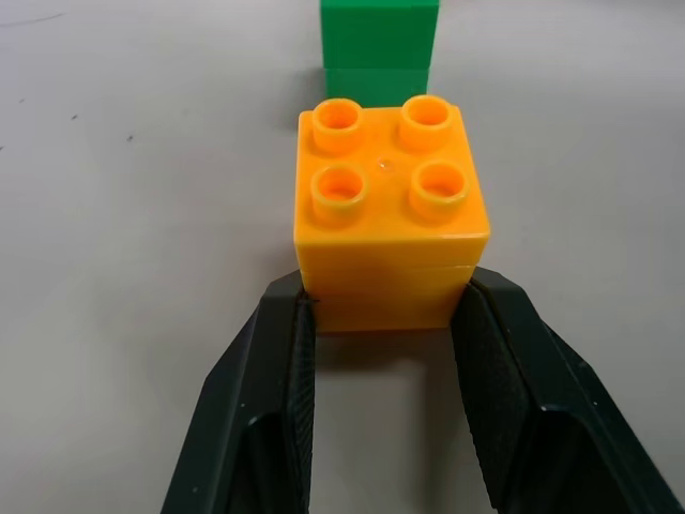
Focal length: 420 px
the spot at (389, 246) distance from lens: 73 millimetres
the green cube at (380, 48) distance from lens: 118 millimetres
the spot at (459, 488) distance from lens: 77 millimetres
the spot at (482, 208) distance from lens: 75 millimetres
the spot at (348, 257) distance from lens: 76 millimetres
